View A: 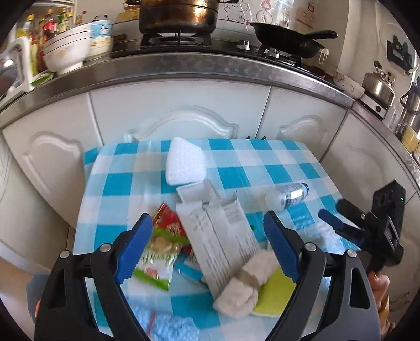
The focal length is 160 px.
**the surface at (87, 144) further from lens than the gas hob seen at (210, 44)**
no

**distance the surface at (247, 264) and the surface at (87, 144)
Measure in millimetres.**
420

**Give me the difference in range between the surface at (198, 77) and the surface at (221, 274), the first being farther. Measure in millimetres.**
112

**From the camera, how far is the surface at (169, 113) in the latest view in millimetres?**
330

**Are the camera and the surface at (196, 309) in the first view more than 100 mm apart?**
yes

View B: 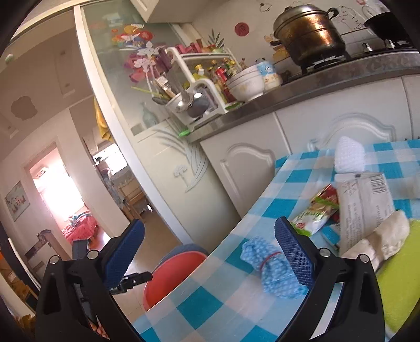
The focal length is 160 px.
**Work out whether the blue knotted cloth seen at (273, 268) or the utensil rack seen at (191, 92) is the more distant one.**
utensil rack

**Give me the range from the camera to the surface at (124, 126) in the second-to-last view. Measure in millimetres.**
319

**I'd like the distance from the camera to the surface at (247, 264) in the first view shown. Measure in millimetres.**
167

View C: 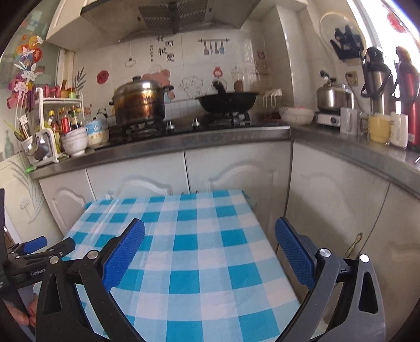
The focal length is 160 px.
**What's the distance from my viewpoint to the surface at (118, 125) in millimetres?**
638

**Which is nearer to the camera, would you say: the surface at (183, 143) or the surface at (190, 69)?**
surface at (183, 143)

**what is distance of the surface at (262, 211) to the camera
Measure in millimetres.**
665

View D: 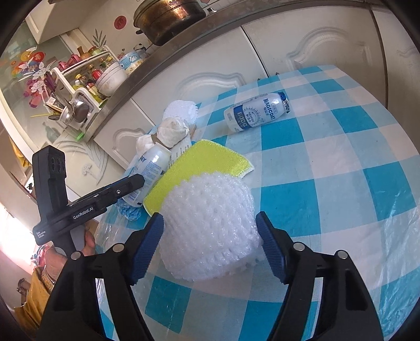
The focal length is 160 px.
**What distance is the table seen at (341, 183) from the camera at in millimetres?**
115

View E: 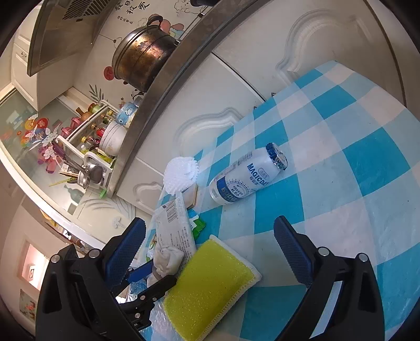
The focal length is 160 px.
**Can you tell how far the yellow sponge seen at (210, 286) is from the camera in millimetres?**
131

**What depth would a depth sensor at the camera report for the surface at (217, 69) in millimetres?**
282

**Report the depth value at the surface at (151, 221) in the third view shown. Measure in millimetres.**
433

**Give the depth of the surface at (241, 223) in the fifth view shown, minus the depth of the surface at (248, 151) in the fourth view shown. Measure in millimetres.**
-29

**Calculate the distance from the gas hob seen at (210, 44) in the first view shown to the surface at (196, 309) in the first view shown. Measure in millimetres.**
664

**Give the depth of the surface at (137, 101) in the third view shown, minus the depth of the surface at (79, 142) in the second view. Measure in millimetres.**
-1217

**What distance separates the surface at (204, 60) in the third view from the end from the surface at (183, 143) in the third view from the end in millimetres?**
737

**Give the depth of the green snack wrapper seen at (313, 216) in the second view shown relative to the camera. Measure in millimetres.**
191

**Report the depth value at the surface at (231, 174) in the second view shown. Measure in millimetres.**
718

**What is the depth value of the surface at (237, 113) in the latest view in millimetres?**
353

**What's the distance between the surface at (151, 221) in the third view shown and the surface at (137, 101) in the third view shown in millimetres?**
493

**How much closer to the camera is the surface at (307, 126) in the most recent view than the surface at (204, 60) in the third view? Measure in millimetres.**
683

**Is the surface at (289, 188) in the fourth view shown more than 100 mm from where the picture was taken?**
yes

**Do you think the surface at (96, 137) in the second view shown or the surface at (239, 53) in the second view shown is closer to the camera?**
surface at (239, 53) in the second view shown

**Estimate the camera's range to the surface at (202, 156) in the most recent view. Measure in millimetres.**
407

